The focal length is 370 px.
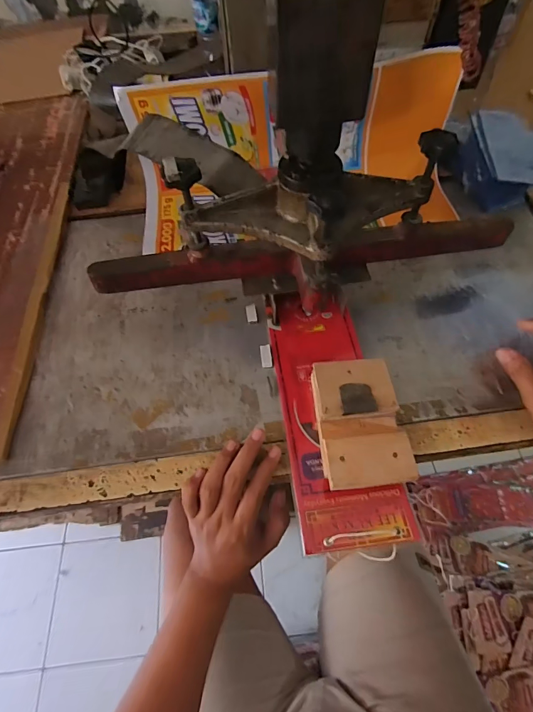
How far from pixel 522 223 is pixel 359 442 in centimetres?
44.8

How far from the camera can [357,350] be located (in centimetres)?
44.8

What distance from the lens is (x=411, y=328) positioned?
1.519ft

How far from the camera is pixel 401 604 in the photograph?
0.475 meters

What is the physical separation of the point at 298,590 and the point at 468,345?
952 mm

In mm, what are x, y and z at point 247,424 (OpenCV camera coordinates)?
(-21, 74, 404)

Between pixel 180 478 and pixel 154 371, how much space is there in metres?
0.130

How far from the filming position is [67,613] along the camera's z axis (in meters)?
1.103

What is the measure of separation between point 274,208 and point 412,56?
323 millimetres

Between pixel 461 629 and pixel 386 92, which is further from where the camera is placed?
pixel 461 629

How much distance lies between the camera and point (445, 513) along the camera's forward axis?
113.2 centimetres

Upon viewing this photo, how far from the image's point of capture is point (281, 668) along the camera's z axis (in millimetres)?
489

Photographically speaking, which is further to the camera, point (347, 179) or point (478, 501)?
point (478, 501)

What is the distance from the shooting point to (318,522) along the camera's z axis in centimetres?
34.4

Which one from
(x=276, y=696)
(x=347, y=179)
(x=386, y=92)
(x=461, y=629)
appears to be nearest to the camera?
(x=347, y=179)

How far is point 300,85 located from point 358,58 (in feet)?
0.139

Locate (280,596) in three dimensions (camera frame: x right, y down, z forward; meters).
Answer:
(0.041, 0.696, 1.084)

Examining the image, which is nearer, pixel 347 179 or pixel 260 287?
pixel 347 179

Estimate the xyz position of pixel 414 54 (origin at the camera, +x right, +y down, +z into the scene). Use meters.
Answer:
(0.193, -0.391, 0.487)

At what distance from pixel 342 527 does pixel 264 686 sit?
0.984 ft

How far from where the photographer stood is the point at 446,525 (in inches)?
43.65

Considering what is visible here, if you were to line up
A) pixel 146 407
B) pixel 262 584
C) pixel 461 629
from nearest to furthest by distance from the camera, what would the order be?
pixel 146 407 → pixel 461 629 → pixel 262 584

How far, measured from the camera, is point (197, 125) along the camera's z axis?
0.563m
